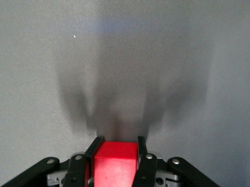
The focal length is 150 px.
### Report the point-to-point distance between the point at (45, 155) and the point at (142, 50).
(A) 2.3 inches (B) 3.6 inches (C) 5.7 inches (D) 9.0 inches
(C) 5.7 inches

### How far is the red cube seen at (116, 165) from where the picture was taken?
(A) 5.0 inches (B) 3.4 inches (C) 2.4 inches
(A) 5.0 inches

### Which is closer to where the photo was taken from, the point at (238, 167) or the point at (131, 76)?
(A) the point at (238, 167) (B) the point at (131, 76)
(B) the point at (131, 76)

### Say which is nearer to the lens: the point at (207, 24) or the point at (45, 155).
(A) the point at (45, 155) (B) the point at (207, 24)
(B) the point at (207, 24)

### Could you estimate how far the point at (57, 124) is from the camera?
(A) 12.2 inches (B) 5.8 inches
(B) 5.8 inches

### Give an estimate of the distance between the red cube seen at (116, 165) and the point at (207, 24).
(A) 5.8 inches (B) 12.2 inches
(A) 5.8 inches

